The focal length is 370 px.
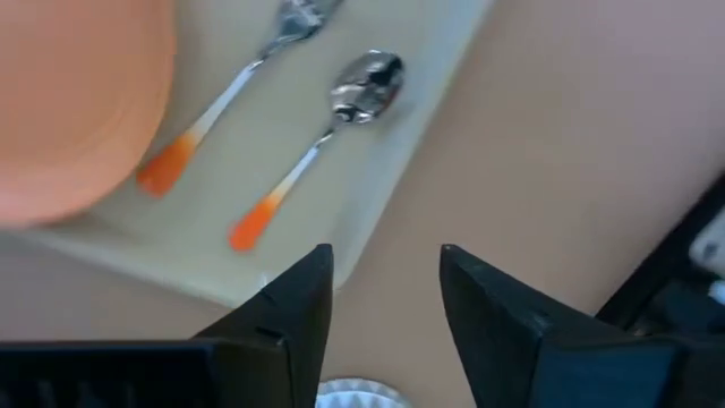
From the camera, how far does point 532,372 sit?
62 millimetres

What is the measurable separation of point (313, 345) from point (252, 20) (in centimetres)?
21.1

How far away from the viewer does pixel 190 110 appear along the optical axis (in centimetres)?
23.9

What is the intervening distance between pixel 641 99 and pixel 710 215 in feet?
0.353

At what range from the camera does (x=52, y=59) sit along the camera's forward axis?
0.217 meters

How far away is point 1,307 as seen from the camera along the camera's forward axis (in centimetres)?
29.4

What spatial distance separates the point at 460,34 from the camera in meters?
0.224

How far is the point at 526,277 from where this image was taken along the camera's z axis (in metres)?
0.315

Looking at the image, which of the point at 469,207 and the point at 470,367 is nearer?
the point at 470,367

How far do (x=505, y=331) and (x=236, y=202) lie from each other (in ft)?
0.772

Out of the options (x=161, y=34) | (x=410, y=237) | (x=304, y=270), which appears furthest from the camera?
(x=410, y=237)

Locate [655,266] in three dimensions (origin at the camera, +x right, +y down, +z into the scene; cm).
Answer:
(23.4, 4.9, 28.7)

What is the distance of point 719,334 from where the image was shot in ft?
0.760

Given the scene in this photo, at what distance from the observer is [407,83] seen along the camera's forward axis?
9.21 inches

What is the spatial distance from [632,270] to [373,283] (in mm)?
225

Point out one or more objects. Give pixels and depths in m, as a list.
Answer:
- fork (227,96): 0.236 m
- spoon (329,135): 0.251 m

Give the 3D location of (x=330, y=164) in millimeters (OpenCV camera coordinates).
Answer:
(-22, -28, 260)

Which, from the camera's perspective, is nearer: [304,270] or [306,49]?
[304,270]
